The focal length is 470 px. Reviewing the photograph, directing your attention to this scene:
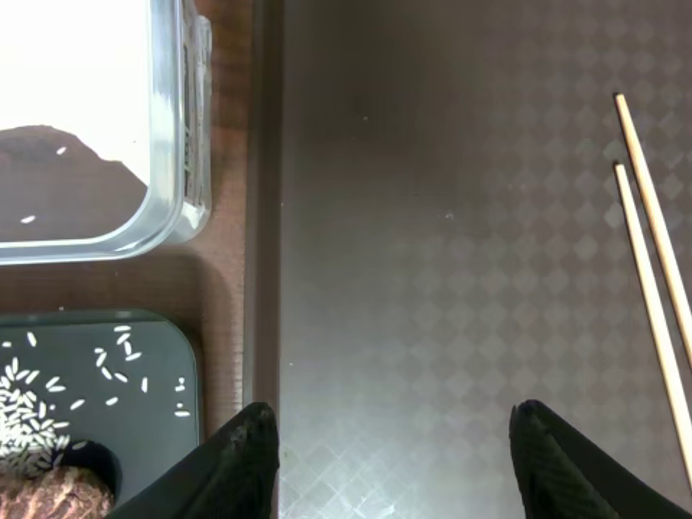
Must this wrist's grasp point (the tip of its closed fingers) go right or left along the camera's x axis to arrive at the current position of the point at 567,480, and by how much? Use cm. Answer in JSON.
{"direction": "right", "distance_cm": 2.3}

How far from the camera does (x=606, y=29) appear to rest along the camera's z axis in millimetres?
245

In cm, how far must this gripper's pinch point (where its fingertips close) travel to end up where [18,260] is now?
11.1

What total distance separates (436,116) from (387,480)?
187 millimetres

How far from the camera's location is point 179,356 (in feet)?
0.751

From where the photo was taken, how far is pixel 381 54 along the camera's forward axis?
0.237 meters

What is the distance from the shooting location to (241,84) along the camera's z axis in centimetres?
23.3

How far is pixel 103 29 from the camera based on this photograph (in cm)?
20.7

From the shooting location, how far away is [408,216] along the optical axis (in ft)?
0.775

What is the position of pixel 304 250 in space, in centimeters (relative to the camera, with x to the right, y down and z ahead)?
(-1.9, -0.5, 23.3)

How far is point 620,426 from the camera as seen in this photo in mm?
241

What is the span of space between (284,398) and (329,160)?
0.388ft

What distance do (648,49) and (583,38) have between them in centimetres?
4.0

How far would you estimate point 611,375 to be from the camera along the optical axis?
0.791ft

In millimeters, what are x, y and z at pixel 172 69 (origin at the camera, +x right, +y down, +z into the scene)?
(-49, -54, 139)

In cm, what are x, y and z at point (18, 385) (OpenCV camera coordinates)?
(-14.6, 5.6, 22.4)

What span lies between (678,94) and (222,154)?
0.252m

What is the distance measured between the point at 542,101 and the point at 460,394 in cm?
16.2

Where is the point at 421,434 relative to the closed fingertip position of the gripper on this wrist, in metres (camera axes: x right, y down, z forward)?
(0.029, 0.055, 0.140)

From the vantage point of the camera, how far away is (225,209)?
233 millimetres

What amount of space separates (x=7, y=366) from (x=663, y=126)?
1.156 feet

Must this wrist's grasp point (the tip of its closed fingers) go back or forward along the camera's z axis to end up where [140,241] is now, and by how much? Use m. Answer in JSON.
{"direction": "forward", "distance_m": 0.043}
